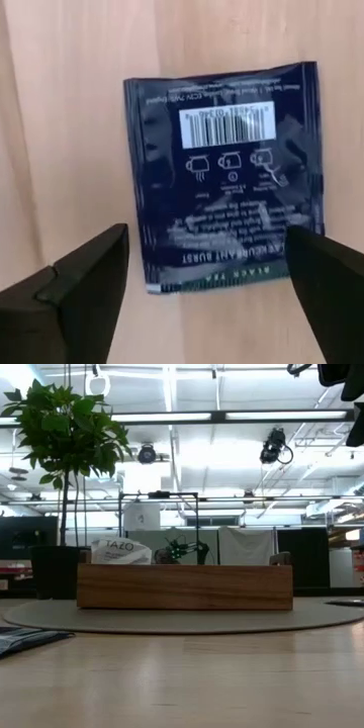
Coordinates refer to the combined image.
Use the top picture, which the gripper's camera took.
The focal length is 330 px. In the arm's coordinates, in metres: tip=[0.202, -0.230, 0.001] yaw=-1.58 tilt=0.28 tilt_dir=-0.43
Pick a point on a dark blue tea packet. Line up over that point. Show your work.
Dark blue tea packet: at (222, 177)
Spot straight below the gripper: (207, 240)
Error right in the image: about 0.004 m
Error up in the image: about 0.021 m
Image right, in the arm's axes = (cos(yaw), sin(yaw)) = (cos(-1.58), sin(-1.58)) = (-0.009, -1.000)
Image up, in the arm's axes = (-sin(yaw), cos(yaw)) = (1.000, -0.009)
Move = error right * image right + error up * image up = 0.004 * (-0.009, -1.000) + 0.021 * (1.000, -0.009) = (0.021, -0.004) m
New position = tip + move = (0.202, -0.230) + (0.021, -0.004) = (0.223, -0.234) m
Distance to move = sqrt(0.021^2 + (-0.004)^2) = 0.021 m
Lined up to begin with (within 0.02 m)? 0.021 >= 0.02, so no
